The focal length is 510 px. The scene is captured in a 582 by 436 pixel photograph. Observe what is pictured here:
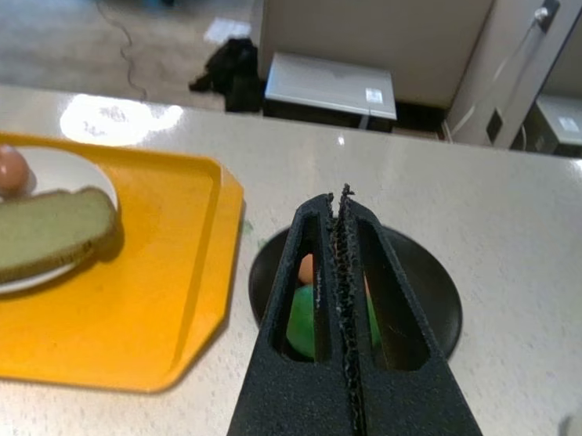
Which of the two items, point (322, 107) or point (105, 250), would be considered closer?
point (105, 250)

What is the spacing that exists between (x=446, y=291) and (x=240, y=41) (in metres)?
2.123

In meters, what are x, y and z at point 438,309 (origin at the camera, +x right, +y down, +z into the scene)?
(0.141, 0.088, 0.476)

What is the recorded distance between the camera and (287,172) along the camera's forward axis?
0.617m

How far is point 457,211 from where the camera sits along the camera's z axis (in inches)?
23.83

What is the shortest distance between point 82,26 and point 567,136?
7.536 feet

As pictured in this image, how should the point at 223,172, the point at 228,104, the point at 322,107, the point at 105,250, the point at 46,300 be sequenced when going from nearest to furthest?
the point at 46,300
the point at 105,250
the point at 223,172
the point at 322,107
the point at 228,104

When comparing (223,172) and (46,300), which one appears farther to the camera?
(223,172)

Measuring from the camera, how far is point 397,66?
6.862 ft

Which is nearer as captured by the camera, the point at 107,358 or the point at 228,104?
the point at 107,358

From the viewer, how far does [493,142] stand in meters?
1.765

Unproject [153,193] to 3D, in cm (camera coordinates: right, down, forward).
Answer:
(-15.2, -2.7, 55.9)

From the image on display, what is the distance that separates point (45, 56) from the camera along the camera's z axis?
2.307 meters

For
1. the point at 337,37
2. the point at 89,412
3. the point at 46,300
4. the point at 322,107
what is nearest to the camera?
the point at 89,412

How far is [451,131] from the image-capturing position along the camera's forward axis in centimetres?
219.0

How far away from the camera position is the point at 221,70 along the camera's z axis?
2.222 metres

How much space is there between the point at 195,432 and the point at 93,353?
0.110m

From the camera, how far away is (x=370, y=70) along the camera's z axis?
207.9 centimetres

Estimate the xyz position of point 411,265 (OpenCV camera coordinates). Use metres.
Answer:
(0.124, 0.049, 0.514)

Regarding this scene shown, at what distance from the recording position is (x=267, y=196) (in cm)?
57.9

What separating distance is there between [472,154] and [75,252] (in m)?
0.527

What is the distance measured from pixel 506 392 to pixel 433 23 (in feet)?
5.926

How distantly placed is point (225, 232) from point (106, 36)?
7.772 feet
